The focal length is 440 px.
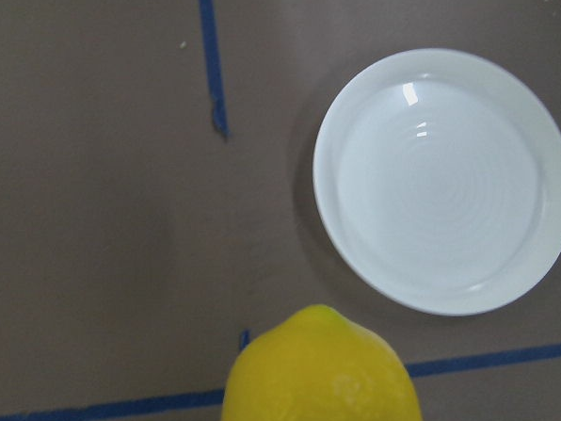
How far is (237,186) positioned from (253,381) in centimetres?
18.5

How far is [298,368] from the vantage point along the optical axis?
12.6cm

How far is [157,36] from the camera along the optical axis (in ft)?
1.001

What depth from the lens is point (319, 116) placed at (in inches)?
12.32

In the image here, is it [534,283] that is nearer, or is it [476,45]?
[534,283]

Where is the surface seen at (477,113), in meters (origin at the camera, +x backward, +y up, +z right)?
(-0.324, 0.072, 0.146)

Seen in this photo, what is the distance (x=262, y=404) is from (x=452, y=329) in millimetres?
227

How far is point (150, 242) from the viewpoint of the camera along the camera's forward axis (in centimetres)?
28.7

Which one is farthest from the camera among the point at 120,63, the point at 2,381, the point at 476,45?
the point at 476,45

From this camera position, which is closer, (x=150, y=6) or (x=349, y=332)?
(x=349, y=332)

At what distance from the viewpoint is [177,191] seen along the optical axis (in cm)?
29.4

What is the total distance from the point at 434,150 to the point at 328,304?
0.134 meters

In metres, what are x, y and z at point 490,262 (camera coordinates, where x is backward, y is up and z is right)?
(-0.311, -0.037, 0.150)

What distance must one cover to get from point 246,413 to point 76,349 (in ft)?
0.644

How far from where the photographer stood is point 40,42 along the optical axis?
29.5 cm

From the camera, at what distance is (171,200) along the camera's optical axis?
0.292 metres

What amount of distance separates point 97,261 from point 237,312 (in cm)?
9.6

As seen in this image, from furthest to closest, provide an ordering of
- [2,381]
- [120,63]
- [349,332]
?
[120,63] > [2,381] > [349,332]

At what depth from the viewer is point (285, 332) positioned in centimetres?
14.0

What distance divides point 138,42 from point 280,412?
10.60 inches

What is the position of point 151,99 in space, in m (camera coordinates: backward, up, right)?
(-0.299, 0.075, -0.088)

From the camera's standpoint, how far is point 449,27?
335 mm
